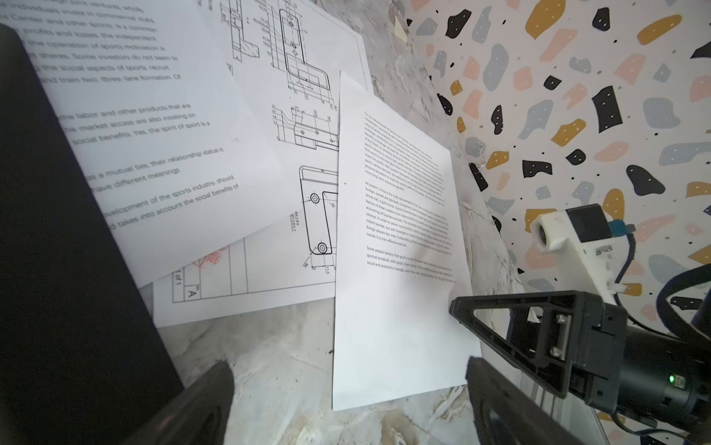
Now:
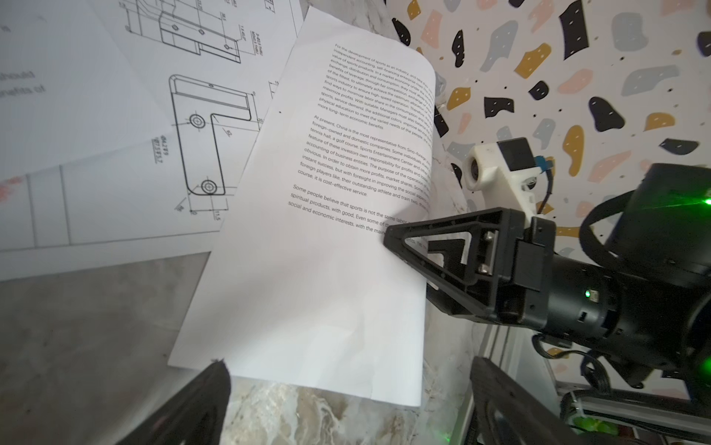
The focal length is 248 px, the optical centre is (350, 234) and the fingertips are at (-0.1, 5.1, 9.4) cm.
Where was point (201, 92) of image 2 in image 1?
[317, 176]
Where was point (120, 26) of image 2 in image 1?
[274, 137]
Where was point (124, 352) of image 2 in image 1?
[274, 376]
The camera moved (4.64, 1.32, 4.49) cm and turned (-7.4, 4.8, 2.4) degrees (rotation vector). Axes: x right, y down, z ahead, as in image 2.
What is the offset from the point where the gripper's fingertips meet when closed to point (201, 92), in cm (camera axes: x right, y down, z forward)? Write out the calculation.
Match in image 1: (317, 176)
Lens distortion: small
Without the rotation = (317, 176) rotated by (7.4, -4.8, -2.4) degrees = (291, 142)
Shift in x = 291 - 201 = 90 px
Pixels from centre = 291 - 350 = -59 px
Depth = (focal length · move right - pixels from centre · move ahead) / shift = (248 · 4.64 - (-59) · 4.49) / 90 = (1150.72 - (-264.91)) / 90 = 1415.63 / 90 = 15.7 cm
Right of the camera ≈ -9.5 cm
Down from the camera ≈ -8.4 cm
From the fingertips = (right, down, depth) - fingertips = (-9.5, -8.4, 15.7) - (-0.1, 5.1, 9.4) = (-9.4, -13.5, 6.3) cm
Between the fingers? no
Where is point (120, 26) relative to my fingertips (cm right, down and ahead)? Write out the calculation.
Match in image 1: (274, 137)
Lens distortion: small
Without the rotation = (274, 137) rotated by (7.4, -4.8, -2.4) degrees = (240, 98)
Shift in x = 240 - 120 = 120 px
Pixels from centre = 240 - 350 = -110 px
Depth = (focal length · move right - pixels from centre · move ahead) / shift = (248 · 4.64 - (-110) · 4.49) / 120 = (1150.72 - (-493.9)) / 120 = 1644.62 / 120 = 13.7 cm
Right of the camera ≈ -12.8 cm
Down from the camera ≈ -10.8 cm
From the fingertips = (right, down, depth) - fingertips = (-12.8, -10.8, 13.7) - (-0.1, 5.1, 9.4) = (-12.7, -15.9, 4.3) cm
Between the fingers? no
